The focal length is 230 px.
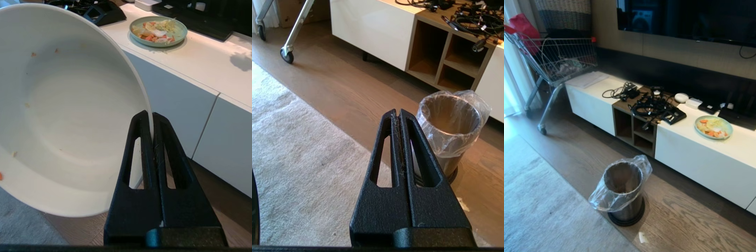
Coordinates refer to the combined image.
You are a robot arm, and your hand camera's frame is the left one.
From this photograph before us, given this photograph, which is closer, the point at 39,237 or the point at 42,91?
the point at 42,91

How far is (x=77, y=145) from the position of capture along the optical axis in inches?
7.21

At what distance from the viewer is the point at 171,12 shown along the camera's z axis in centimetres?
88.3

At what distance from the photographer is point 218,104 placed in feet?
1.975

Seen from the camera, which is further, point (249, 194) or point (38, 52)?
point (249, 194)

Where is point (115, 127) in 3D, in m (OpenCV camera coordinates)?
(-0.008, 0.001, 0.172)

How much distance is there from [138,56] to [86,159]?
23.07 inches

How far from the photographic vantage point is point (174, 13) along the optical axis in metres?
0.881

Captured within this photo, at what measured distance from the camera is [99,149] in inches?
7.10

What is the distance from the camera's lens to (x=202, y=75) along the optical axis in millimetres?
650

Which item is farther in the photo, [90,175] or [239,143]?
[239,143]

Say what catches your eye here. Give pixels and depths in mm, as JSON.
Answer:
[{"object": "white bowl", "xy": [47, 105], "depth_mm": 177}]

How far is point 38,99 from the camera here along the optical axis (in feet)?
0.572

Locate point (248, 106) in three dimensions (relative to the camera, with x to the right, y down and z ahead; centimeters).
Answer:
(31.3, -5.1, 56.7)

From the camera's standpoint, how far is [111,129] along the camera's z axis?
6.87 inches

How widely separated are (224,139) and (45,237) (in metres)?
0.645

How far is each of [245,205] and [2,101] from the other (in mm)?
895

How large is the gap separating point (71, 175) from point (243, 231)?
80.1 centimetres
